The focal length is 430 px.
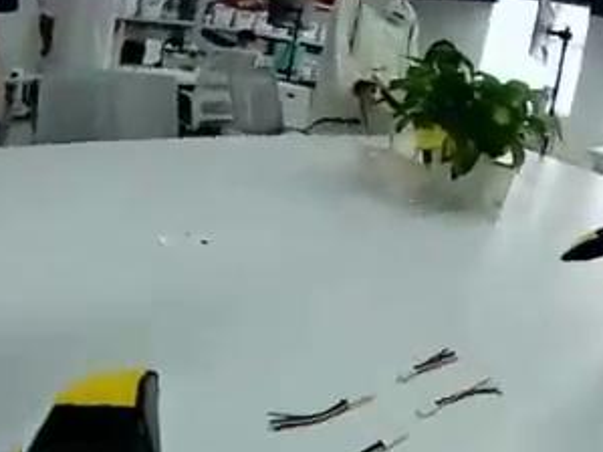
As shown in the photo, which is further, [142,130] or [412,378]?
[142,130]

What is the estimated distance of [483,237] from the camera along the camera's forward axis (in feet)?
2.344

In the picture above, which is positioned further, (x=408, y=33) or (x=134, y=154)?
(x=408, y=33)

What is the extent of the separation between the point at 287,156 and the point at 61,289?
76.3cm

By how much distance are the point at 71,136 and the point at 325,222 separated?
0.811 meters

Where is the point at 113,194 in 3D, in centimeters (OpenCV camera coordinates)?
(-33.3, -4.6, 69.5)

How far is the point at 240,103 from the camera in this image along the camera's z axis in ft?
8.865

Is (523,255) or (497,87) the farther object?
(497,87)

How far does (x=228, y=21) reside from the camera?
5.065m

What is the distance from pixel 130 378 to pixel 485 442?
0.296m

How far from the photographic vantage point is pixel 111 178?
0.769m

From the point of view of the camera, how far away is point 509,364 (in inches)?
15.26

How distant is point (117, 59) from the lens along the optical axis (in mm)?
2788

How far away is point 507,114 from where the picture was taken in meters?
0.741

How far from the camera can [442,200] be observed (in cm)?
86.1

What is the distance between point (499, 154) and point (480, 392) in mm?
593

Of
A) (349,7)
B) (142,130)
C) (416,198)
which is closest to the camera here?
(416,198)

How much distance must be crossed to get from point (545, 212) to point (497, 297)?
0.512 metres

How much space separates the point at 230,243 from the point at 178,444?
1.127 feet

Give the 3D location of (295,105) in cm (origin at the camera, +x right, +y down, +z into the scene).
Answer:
(-7.3, -101.5, 355.1)

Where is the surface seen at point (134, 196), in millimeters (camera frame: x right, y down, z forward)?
(-294, -44, 701)

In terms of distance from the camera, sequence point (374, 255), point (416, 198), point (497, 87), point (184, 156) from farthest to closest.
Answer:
point (184, 156)
point (416, 198)
point (497, 87)
point (374, 255)

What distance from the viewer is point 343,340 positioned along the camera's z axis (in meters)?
0.418
